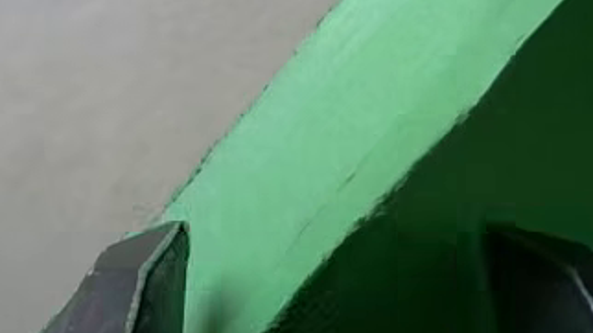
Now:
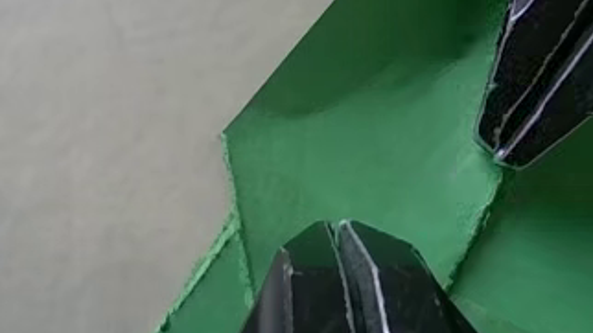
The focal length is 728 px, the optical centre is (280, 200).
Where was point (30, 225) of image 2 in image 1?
[60, 174]
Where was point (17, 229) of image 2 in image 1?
[50, 177]
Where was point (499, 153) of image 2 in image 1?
moved
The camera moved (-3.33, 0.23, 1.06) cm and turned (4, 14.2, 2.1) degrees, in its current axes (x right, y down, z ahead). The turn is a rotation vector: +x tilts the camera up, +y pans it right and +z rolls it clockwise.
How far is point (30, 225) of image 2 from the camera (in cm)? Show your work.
In image 1: (60, 174)
Lens distortion: small
With the camera's turn undone = (60, 174) rotated by (-4, -14.2, -2.1) degrees = (-158, 238)
Shift in x = -158 - 30 = -188 px
Pixels from centre = -158 - 280 = -438 px
Depth = (focal length * move right - pixels from centre * move ahead) / shift = (728 * (-3.33) - (-438) * 1.06) / (-188) = (-2424.24 - (-464.28)) / (-188) = -1959.96 / (-188) = 10.4 cm
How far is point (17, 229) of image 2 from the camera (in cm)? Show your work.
In image 1: (50, 177)
Lens distortion: small
With the camera's turn undone = (50, 177) rotated by (-4, -14.2, -2.1) degrees = (-170, 241)
Shift in x = -170 - 17 = -187 px
Pixels from centre = -170 - 280 = -450 px
Depth = (focal length * move right - pixels from centre * move ahead) / shift = (728 * (-3.33) - (-450) * 1.06) / (-187) = (-2424.24 - (-477)) / (-187) = -1947.24 / (-187) = 10.4 cm
